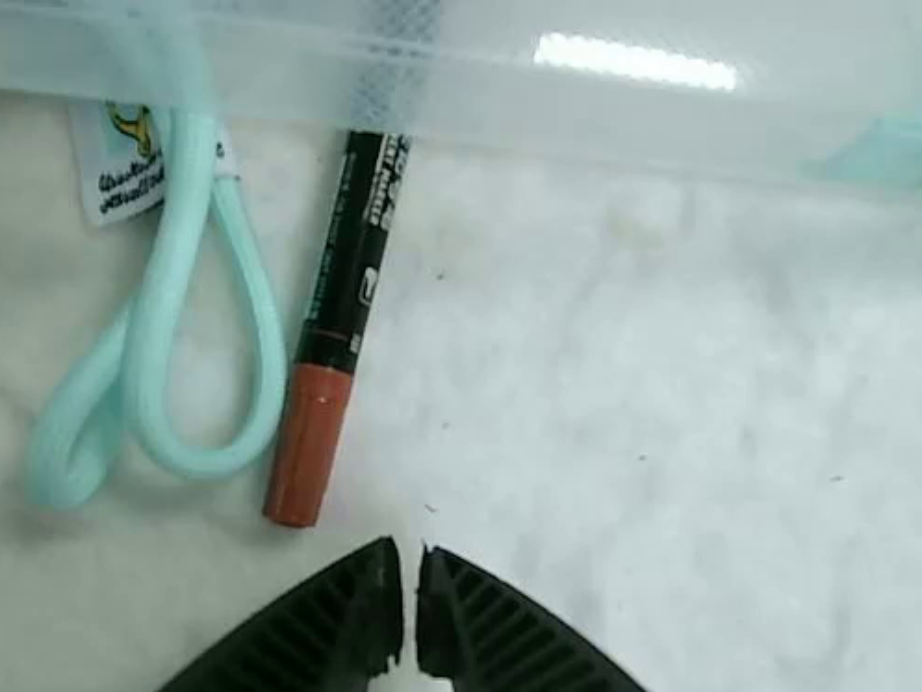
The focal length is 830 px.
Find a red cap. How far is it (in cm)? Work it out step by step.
Location: (308, 446)
Edge pixels: (286, 526), (325, 367)
Size in pixels = sqrt((325 - 286)^2 + (526 - 367)^2) = 164 px
Physical size: about 2.9 cm
Distance = focal length * physical size / size in pixels = 830 * 2.9 / 164 = 14.7 cm
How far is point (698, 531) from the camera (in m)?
0.171
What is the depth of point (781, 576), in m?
0.173
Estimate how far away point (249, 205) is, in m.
0.159
